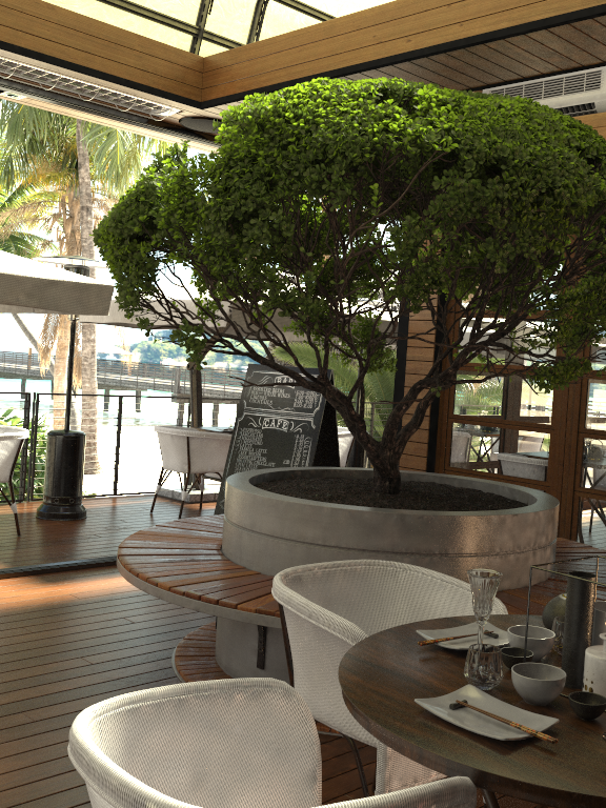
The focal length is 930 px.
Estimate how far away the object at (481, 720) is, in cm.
182.6
